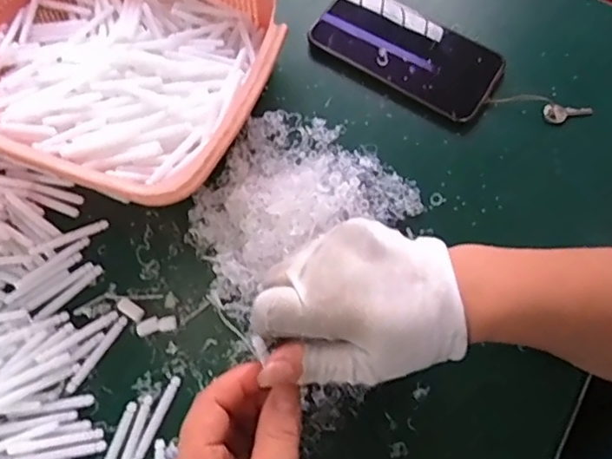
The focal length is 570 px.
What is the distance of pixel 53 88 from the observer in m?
0.462

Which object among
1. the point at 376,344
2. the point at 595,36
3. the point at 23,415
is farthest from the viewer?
the point at 595,36

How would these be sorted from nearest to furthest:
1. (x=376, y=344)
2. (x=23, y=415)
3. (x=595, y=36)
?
(x=376, y=344), (x=23, y=415), (x=595, y=36)

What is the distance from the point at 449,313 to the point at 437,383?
9.6cm

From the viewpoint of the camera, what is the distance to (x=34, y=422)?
41.9cm

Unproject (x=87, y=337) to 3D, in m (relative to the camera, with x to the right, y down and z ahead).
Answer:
(-0.156, 0.074, 0.434)

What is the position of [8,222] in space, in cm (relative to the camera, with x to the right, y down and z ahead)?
(-22.9, -0.8, 45.4)

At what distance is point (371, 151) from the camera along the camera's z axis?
0.451 metres

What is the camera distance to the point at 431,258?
344 mm

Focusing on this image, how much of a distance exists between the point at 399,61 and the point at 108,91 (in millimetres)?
239

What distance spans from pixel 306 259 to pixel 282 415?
84 mm

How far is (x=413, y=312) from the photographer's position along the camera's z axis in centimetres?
32.5

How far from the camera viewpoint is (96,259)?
452mm

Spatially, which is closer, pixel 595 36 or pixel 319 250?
pixel 319 250

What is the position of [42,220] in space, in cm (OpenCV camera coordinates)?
(-20.6, -1.0, 45.9)

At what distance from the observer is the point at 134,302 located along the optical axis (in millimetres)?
439

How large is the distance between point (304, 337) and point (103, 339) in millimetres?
179

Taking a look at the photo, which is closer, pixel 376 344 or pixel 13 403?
pixel 376 344

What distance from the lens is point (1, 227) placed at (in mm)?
451

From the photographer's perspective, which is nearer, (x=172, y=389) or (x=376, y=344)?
(x=376, y=344)

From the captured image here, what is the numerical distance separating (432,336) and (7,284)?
0.318 metres

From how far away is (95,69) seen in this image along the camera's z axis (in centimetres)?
45.6

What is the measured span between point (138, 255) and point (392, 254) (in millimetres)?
207
